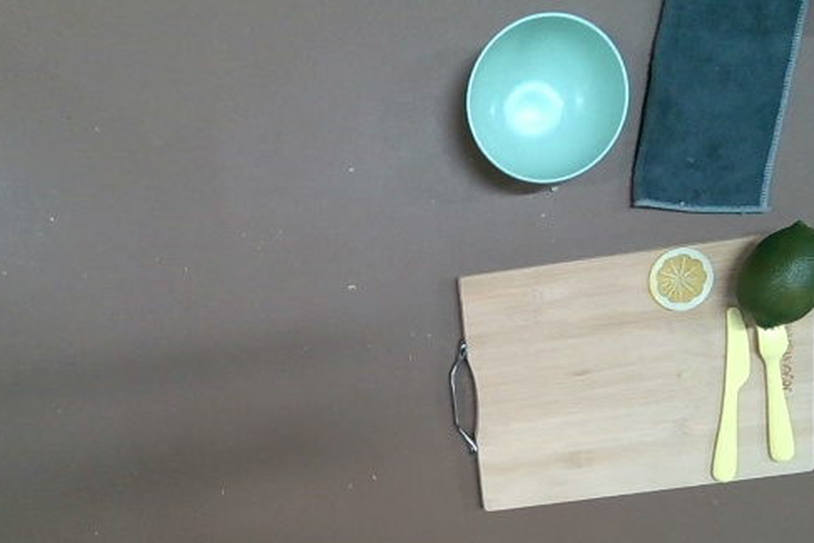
Could a parallel gripper set to 7.9 cm close around the lemon slice located at <682, 276>?
yes
